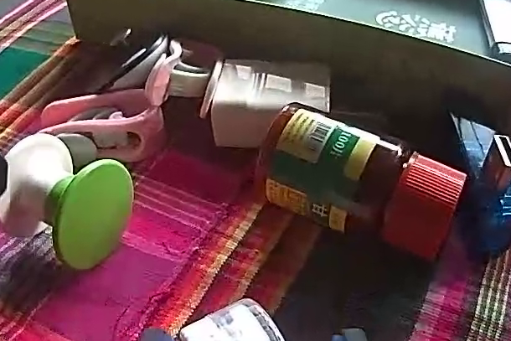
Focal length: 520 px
Q1. Which way, right or left, is the wrong direction to pan the camera to centre the green box at pixel (407, 54)?
[A] left
[B] right
A1. [A]

Q2. Suppose two grippers wait at opposite side edges of the image. Which one, right or left, has the shorter reach to the red cap at pixel (416, 221)?
[A] left
[B] right
A2. [B]

